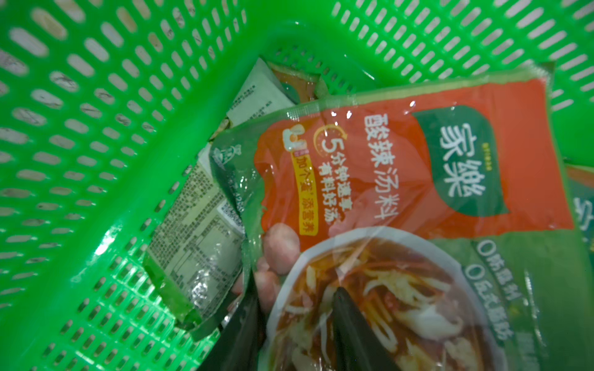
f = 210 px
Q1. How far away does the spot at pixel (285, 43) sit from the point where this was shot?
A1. Around 13.9 centimetres.

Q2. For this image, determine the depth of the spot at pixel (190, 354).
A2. It's roughly 11.3 centimetres from the lens.

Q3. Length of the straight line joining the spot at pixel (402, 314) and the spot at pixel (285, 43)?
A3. Approximately 15.4 centimetres.

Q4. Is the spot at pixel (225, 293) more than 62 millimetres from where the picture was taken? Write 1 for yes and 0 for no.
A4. 1

